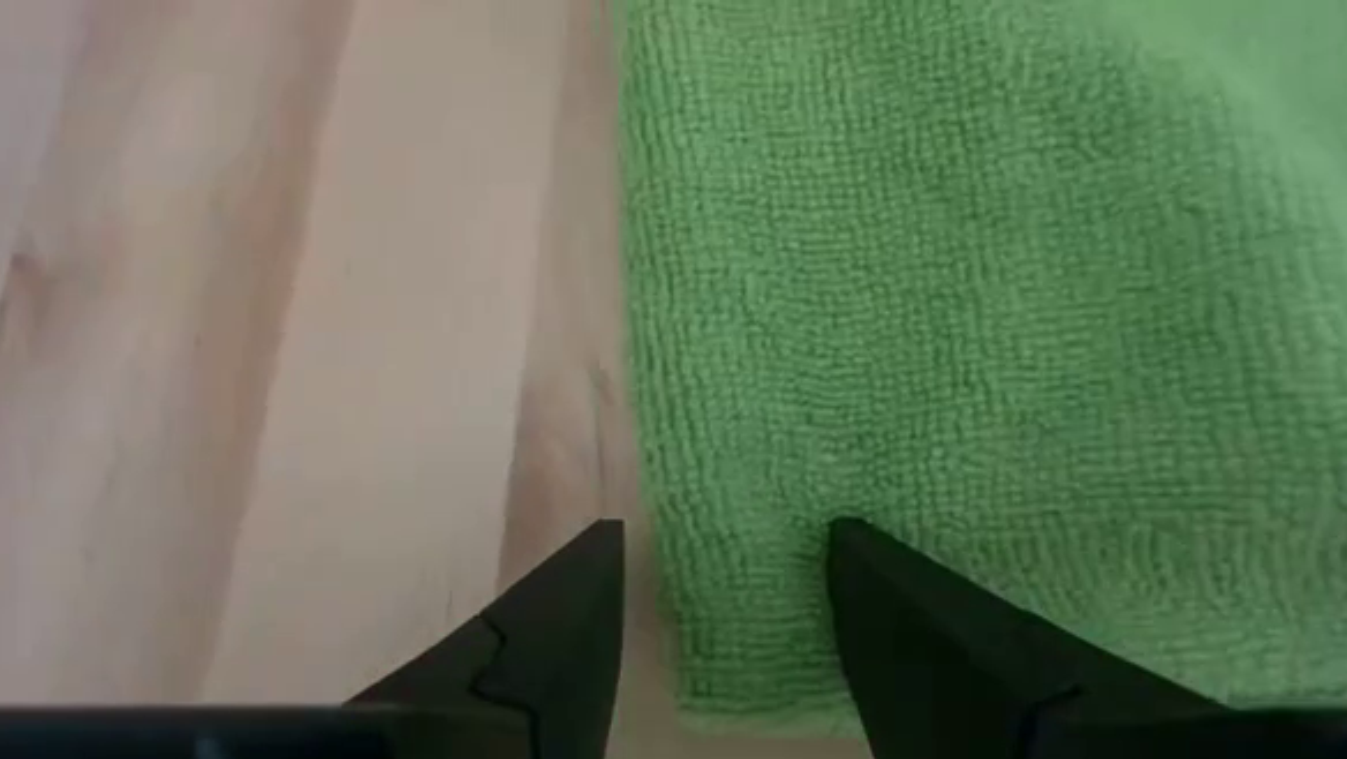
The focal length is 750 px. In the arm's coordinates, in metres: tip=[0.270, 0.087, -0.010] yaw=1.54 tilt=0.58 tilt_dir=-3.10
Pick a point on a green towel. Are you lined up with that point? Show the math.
Green towel: pixel (1020, 227)
Spot straight below the gripper: (739, 547)
Offset right in the image ≈ 0.045 m
Offset up in the image ≈ 0.049 m
Image right, in the arm's axes = (cos(yaw), sin(yaw)) = (cos(1.54), sin(1.54)) = (0.031, 1.000)
Image up, in the arm's axes = (-sin(yaw), cos(yaw)) = (-1.000, 0.031)
Move = offset right × image right + offset up × image up = 0.045 × (0.031, 1.000) + 0.049 × (-1.000, 0.031) = (-0.048, 0.047) m
Target = tip + move = (0.270, 0.087) + (-0.048, 0.047) = (0.222, 0.134) m
Length of the move = √((-0.048)² + 0.047²) = 0.067 m
Lined up (within 0.02 m)? 0.067 ≥ 0.02, so no
